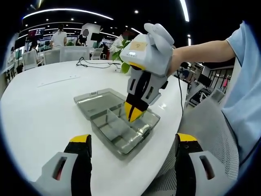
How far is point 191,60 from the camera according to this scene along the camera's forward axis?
7.09 inches

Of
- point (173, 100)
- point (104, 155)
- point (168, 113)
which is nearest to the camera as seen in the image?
point (104, 155)

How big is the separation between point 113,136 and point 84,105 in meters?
0.126

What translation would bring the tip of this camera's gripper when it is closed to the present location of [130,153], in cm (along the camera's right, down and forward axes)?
(-0.9, 7.1, 5.3)

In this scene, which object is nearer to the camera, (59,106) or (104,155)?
(104,155)

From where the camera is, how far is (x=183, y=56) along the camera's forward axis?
0.555 feet

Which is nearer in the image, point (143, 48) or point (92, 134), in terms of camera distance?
point (143, 48)

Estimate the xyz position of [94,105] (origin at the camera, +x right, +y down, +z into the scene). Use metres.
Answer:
(-0.114, 0.024, 0.239)

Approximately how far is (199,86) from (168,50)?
1479mm

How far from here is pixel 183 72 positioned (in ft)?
13.739

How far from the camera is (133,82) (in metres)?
0.185

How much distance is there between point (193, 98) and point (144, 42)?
3.155 m

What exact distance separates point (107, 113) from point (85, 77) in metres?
0.376

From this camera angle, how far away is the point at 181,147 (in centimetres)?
7.6

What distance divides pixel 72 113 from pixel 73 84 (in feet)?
0.698

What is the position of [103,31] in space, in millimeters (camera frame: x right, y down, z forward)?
(-1845, -4243, 4071)

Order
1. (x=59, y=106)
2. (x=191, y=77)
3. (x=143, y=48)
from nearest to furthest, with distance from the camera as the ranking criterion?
(x=143, y=48) < (x=59, y=106) < (x=191, y=77)

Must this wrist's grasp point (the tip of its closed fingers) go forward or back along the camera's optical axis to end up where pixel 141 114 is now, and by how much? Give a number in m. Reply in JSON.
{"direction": "forward", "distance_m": 0.069}

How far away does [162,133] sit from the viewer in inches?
9.76

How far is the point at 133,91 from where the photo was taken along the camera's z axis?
0.185 meters

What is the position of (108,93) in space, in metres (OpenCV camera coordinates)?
(-0.091, -0.015, 0.320)

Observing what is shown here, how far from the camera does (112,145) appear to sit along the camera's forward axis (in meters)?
0.137

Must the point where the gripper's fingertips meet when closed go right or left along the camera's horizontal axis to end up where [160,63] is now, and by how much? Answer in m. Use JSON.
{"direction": "right", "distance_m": 0.036}

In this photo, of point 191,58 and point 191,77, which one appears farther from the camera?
point 191,77

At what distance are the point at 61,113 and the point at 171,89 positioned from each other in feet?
2.491

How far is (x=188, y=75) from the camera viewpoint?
4.147 metres

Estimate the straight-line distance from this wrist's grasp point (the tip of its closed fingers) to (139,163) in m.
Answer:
0.095
